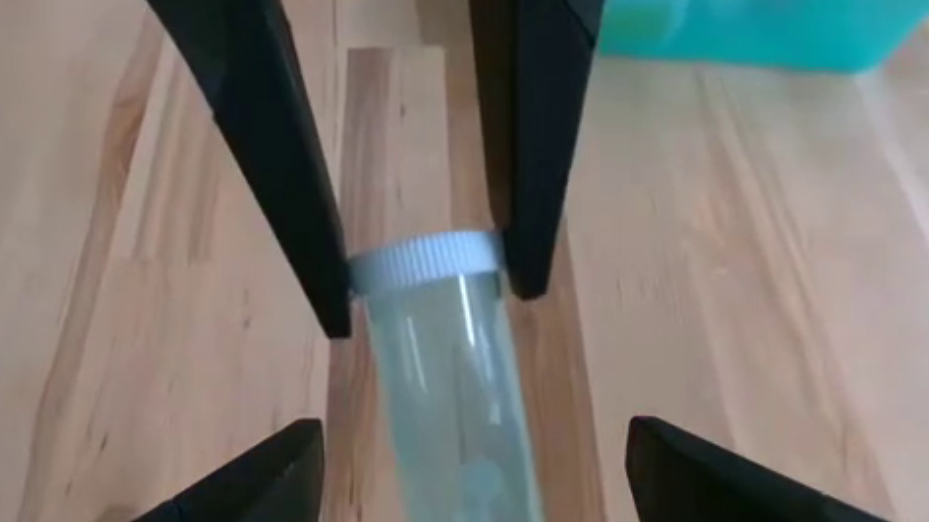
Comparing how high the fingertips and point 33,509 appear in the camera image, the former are higher.
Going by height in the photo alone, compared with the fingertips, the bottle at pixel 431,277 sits higher.
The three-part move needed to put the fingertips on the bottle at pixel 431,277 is 0.009 m to the left, 0.030 m up and 0.002 m back.
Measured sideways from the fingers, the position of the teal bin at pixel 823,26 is 0.150 m to the right.
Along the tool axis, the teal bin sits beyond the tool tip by 0.185 m.
